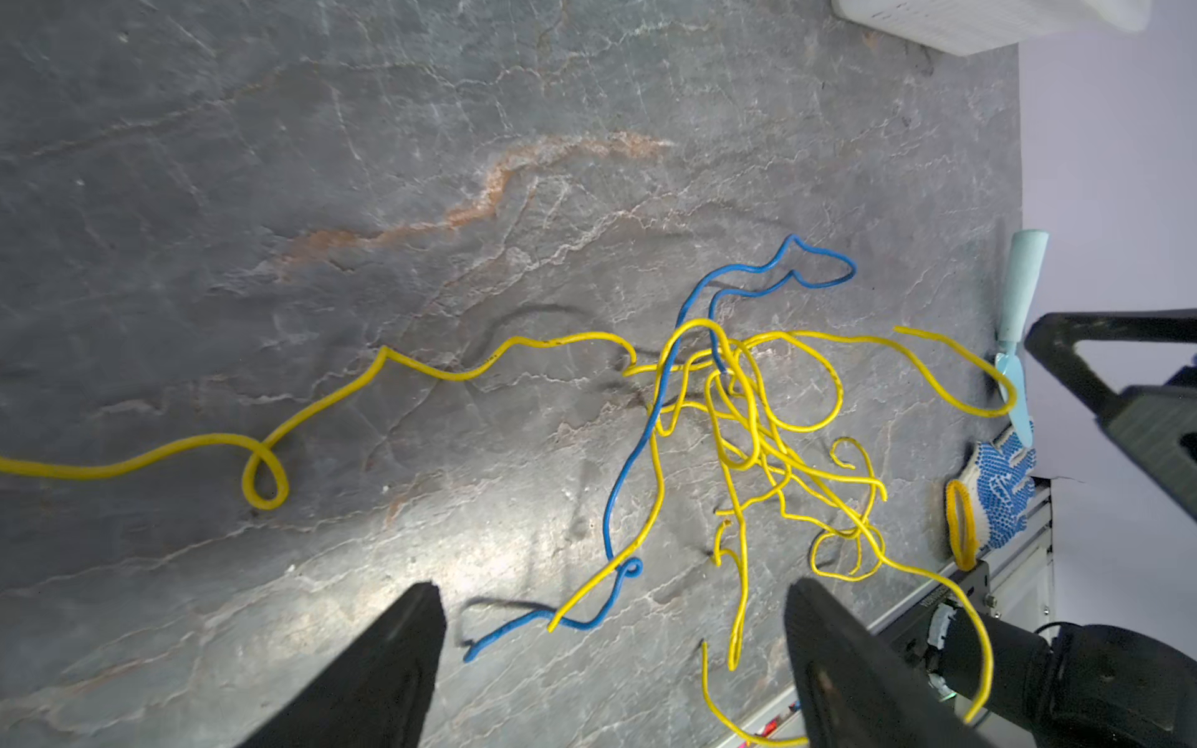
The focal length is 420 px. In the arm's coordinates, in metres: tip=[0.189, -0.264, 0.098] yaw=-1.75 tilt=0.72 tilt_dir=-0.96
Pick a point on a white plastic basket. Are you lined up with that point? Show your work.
White plastic basket: pixel (962, 27)
Spot straight below the gripper: (487, 511)
Gap right in the picture: about 0.313 m
Gap up in the picture: about 0.276 m
Picture right, in the arm's axes = (cos(yaw), sin(yaw)) = (cos(-1.75), sin(-1.75)) = (-0.178, -0.984)
Picture up, in the arm's axes = (-sin(yaw), cos(yaw)) = (0.984, -0.178)
Move = gap right * picture right + gap up * picture up = 0.313 * (-0.178, -0.984) + 0.276 * (0.984, -0.178) = (0.216, -0.357) m
Target = tip + move = (0.189, -0.264) + (0.216, -0.357) = (0.405, -0.621) m
Length of the move = sqrt(0.216^2 + (-0.357)^2) = 0.417 m
Lined up (within 0.02 m)? 0.417 >= 0.02, so no
